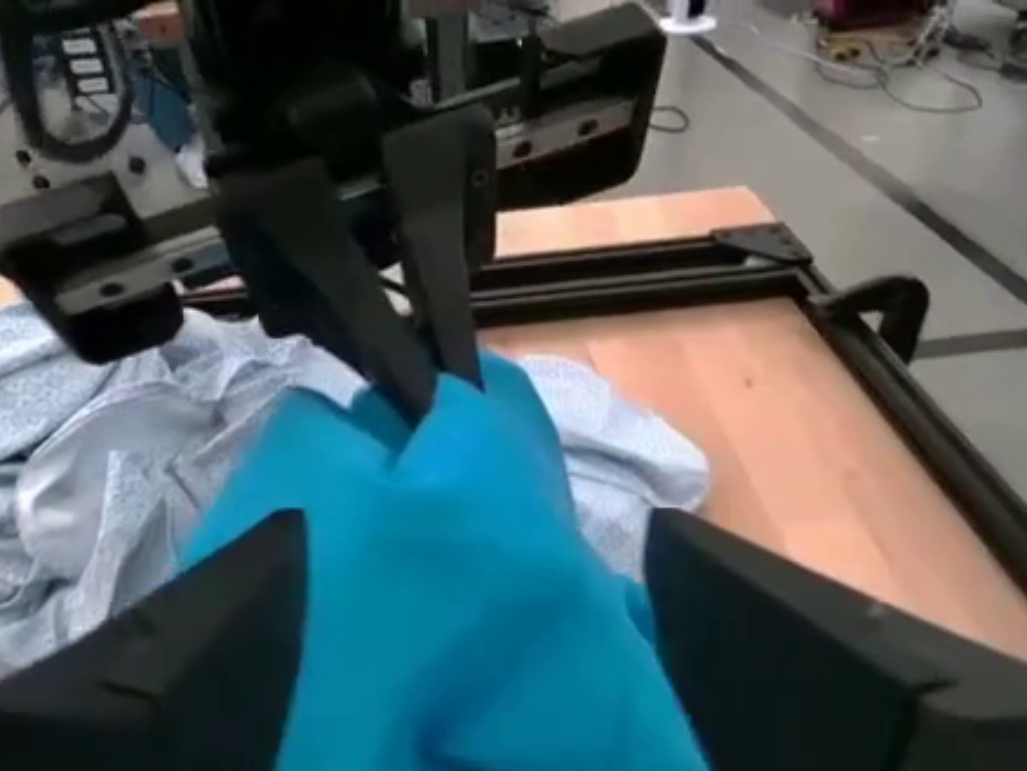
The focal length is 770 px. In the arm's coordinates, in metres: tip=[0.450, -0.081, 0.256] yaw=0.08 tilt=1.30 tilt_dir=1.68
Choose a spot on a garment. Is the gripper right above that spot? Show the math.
Garment: at (457, 612)
Where the gripper would land: (493, 758)
Error right in the picture: about -0.005 m
Error up in the picture: about 0.016 m
Picture right, in the arm's axes = (cos(yaw), sin(yaw)) = (cos(0.08), sin(0.08)) = (0.997, 0.080)
Picture up, in the arm's axes = (-sin(yaw), cos(yaw)) = (-0.080, 0.997)
Move = error right * picture right + error up * picture up = -0.005 * (0.997, 0.080) + 0.016 * (-0.080, 0.997) = (-0.006, 0.016) m
Target = tip + move = (0.450, -0.081) + (-0.006, 0.016) = (0.444, -0.065) m
Length of the move = sqrt((-0.006)^2 + 0.016^2) = 0.017 m
Lined up (within 0.02 m)? 0.017 < 0.02, so yes
